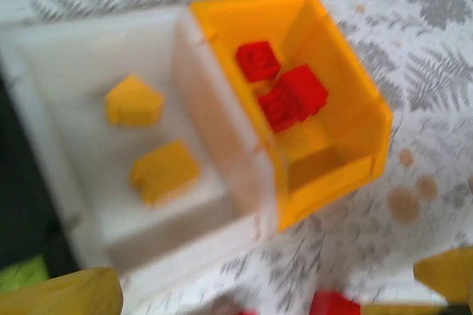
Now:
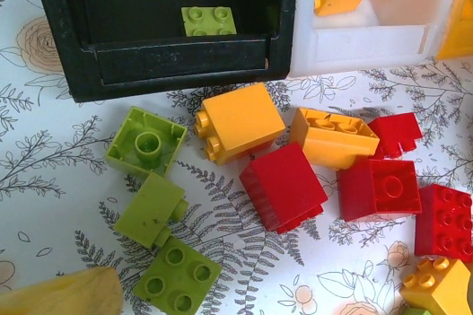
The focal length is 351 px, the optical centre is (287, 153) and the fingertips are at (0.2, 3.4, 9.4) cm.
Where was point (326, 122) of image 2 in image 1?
out of view
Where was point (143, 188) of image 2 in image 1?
out of view
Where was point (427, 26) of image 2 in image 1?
[257, 214]
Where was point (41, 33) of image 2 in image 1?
out of view
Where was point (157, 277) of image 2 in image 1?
out of view
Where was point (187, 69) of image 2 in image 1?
out of view
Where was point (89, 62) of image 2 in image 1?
out of view
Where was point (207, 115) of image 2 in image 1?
out of view
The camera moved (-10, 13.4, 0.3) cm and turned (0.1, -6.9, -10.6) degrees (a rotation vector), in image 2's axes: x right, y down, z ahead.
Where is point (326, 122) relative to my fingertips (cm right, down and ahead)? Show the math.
Same point in image 1: out of view, so can't triangulate
Estimated depth ≈ 22.6 cm
Right of the camera = (x - centre x) × depth / focal length = (326 - 287) × 22.6 / 351 = 2.5 cm
Down from the camera = (y - centre y) × depth / focal length = (122 - 153) × 22.6 / 351 = -2.0 cm
From the fingertips = (right, down, depth) - fingertips = (2.5, -2.0, 22.6) - (0.2, 3.4, 9.4) = (2.3, -5.4, 13.2) cm
Would the fingertips close on that exact spot? no
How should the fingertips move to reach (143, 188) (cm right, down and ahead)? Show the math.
Same point in image 1: out of view, so can't triangulate
Estimated depth ≈ 16.8 cm
Right of the camera = (x - centre x) × depth / focal length = (143 - 287) × 16.8 / 351 = -6.9 cm
Down from the camera = (y - centre y) × depth / focal length = (188 - 153) × 16.8 / 351 = 1.7 cm
From the fingertips = (right, down, depth) - fingertips = (-6.9, 1.7, 16.8) - (0.2, 3.4, 9.4) = (-7.1, -1.7, 7.4) cm
Would the fingertips close on that exact spot? no
